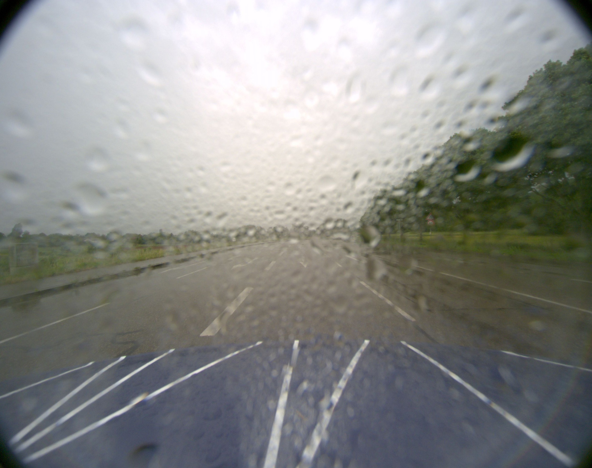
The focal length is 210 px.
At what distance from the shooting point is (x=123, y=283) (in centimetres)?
833

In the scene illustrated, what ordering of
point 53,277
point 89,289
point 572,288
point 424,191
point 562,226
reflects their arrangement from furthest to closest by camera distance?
point 562,226 > point 424,191 > point 53,277 > point 89,289 > point 572,288

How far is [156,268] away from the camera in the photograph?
11.8 metres

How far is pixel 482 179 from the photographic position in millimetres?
15877

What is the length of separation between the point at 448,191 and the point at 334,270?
19895mm

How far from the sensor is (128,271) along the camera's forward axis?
34.5ft

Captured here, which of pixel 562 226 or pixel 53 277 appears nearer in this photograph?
pixel 53 277

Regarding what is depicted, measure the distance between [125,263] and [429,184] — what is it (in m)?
27.8

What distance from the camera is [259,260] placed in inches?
543

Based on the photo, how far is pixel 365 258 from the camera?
13.4 m

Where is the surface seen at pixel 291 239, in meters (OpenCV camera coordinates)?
(-1.61, 0.99, 62.70)

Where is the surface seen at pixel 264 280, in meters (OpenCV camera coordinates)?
(-1.19, 1.64, 7.64)

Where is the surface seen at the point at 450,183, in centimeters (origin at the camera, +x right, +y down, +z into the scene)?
(1476, -504, 1996)

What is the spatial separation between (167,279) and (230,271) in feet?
8.52

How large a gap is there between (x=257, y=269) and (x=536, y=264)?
13514 millimetres

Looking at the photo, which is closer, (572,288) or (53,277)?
(572,288)

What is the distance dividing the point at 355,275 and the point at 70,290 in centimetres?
1029

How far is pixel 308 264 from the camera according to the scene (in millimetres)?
11323

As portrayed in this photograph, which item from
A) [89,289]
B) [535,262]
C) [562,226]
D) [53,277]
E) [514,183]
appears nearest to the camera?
[89,289]

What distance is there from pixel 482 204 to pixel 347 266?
63.6 feet

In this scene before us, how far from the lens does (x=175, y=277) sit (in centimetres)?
911

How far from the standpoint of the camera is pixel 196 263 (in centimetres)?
1358

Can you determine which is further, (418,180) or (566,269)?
(418,180)
